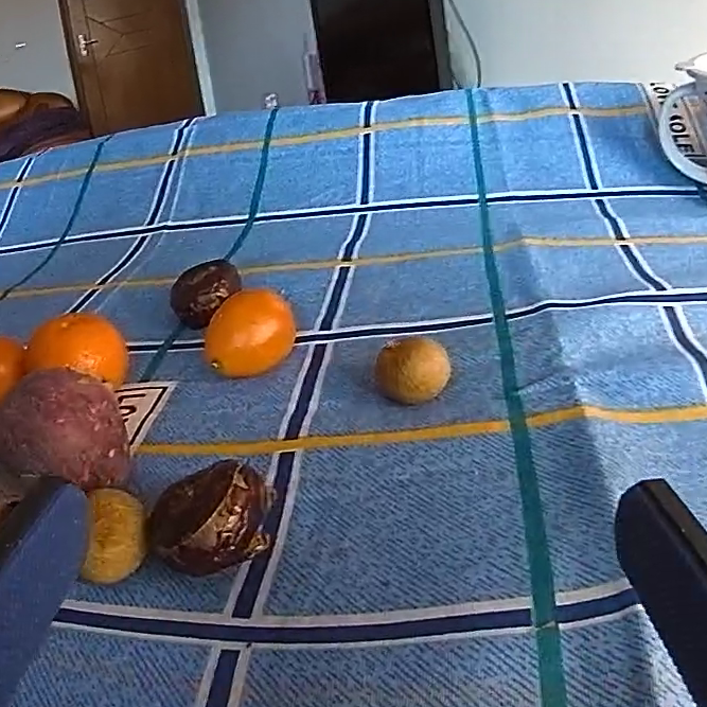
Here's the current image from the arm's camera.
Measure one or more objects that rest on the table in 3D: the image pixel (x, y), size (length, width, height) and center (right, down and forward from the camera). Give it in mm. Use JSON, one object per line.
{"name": "dark brown wrinkled fruit", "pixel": [210, 520], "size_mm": [34, 24, 29], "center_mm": [-39, 50, 172]}

